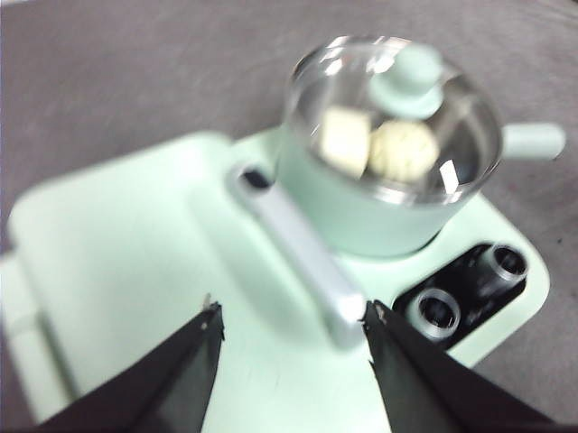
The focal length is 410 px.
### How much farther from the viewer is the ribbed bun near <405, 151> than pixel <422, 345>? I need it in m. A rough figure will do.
around 0.22 m

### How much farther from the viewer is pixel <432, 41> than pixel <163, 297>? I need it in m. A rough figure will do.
around 0.35 m

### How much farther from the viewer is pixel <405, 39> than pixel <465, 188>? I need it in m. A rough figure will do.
around 0.33 m

